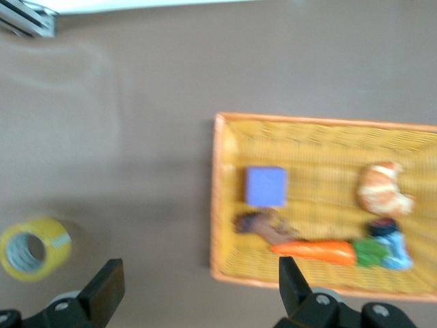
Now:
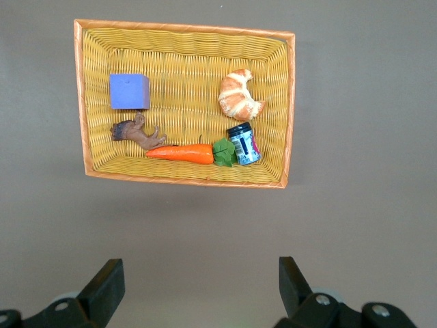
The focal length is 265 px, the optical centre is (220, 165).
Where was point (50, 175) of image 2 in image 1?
[159, 267]
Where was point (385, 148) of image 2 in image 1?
out of view
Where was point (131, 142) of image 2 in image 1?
[255, 235]
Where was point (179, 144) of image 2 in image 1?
[309, 239]
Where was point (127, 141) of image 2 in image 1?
[250, 234]
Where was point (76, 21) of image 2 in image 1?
[219, 114]
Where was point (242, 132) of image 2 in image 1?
[389, 231]
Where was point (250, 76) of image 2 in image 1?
[400, 170]
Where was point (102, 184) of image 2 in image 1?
[216, 279]
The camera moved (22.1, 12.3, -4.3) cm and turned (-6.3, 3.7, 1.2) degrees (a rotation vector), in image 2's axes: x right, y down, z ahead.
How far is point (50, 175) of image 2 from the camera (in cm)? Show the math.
In image 1: (159, 267)
Lens distortion: small
Corrected for the turn = (159, 267) rotated by (6.3, -3.7, -1.2) degrees = (145, 238)
Shift in x = 145 - 50 = 95 px
Pixels from centre = 145 - 220 = -75 px
Depth = (focal length * move right - pixels from centre * move ahead) / shift = (265 * 22.1 - (-75) * (-4.3)) / 95 = (5856.5 - 322.5) / 95 = 5534 / 95 = 58.3 cm
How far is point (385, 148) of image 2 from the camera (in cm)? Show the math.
In image 1: out of view, so can't triangulate
Depth: about 56.1 cm
